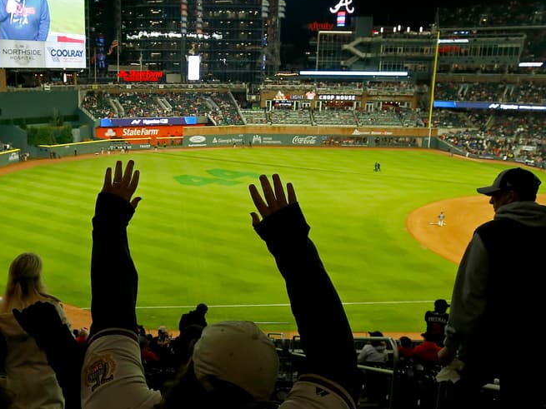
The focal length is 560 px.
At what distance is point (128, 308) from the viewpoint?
197 centimetres

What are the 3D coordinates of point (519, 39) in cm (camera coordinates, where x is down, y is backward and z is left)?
(-2022, -7536, -2918)

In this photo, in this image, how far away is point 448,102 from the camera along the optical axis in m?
73.3

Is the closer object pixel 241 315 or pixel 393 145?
pixel 241 315

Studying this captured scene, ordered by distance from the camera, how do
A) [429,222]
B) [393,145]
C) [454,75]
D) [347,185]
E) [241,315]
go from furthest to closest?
[454,75] > [393,145] > [347,185] > [429,222] > [241,315]

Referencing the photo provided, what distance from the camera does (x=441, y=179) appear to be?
147 ft

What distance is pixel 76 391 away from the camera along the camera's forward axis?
2.17m

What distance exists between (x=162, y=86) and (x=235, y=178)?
111ft

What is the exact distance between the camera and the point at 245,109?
74.7 metres

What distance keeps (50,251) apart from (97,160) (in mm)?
25757

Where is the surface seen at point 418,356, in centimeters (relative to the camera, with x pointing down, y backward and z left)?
(220, -883, -204)

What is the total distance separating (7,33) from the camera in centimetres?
4326

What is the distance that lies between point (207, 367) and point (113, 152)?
180 ft

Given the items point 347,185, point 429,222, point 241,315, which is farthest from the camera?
point 347,185

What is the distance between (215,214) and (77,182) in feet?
40.0

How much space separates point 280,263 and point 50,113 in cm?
5614

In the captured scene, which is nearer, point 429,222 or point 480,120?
point 429,222

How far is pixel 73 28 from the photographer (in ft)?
161

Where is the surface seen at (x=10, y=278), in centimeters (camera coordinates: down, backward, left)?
(50, -348, 173)

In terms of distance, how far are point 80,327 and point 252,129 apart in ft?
166

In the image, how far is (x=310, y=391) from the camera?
6.00ft

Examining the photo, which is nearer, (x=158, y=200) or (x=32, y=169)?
(x=158, y=200)

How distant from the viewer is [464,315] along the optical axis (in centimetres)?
381
